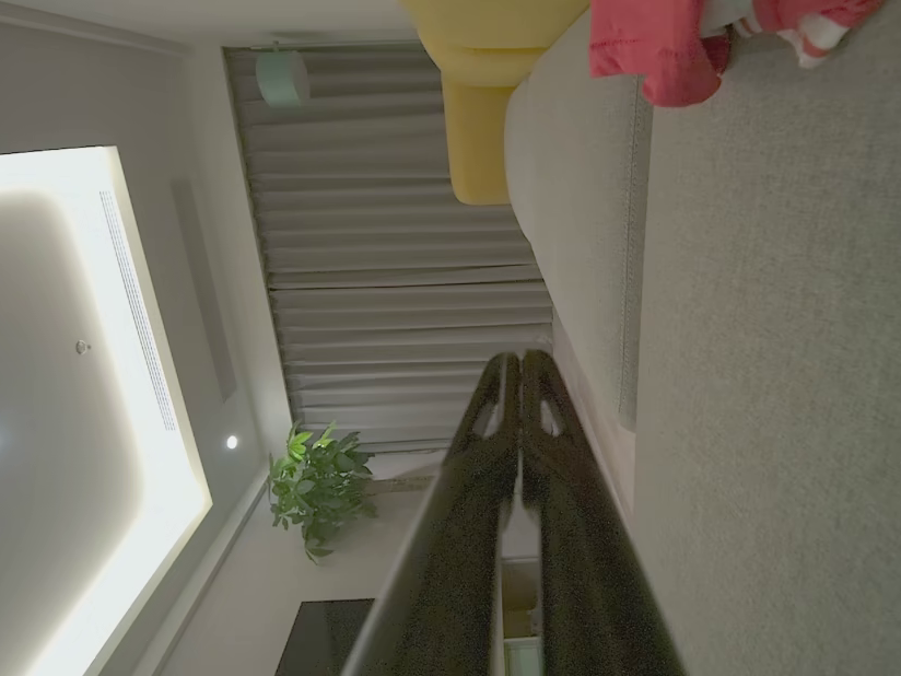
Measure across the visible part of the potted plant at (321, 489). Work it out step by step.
Physical span ≈ 74.9 cm
Opposite edges: (316, 434), (327, 554)
Span in the image = √((327 - 316)² + (554 - 434)²) = 121 px
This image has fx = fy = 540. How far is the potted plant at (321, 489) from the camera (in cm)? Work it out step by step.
Distance from the camera = focal length · physical span / span in the image = 540 · 74.9 / 121 = 334.3 cm
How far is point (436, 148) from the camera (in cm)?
349.5
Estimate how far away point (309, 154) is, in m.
3.47
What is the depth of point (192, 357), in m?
3.33
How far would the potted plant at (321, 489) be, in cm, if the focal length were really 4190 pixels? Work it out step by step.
Distance from the camera = focal length · physical span / span in the image = 4190 · 74.9 / 121 = 2593.6 cm
